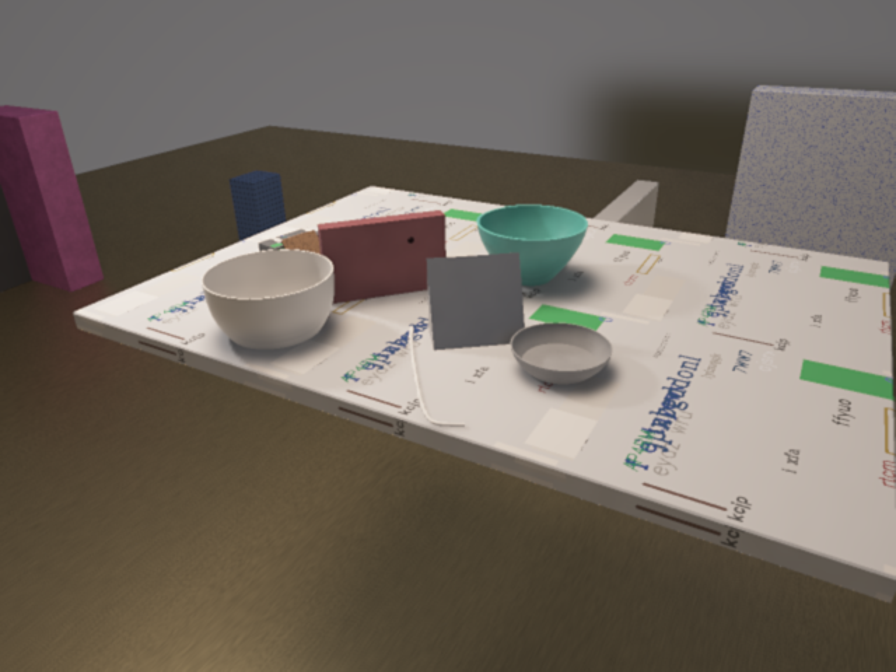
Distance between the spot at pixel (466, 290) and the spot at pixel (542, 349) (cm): 13.0 cm
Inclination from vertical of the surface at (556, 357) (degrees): 90°
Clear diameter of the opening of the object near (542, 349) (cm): 12.5 cm
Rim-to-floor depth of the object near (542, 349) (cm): 2.4 cm
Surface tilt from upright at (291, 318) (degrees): 9°
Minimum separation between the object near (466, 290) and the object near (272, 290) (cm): 13.4 cm
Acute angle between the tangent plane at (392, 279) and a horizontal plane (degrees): 90°
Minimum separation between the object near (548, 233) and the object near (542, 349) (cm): 15.3 cm
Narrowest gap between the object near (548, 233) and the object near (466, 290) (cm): 8.6 cm
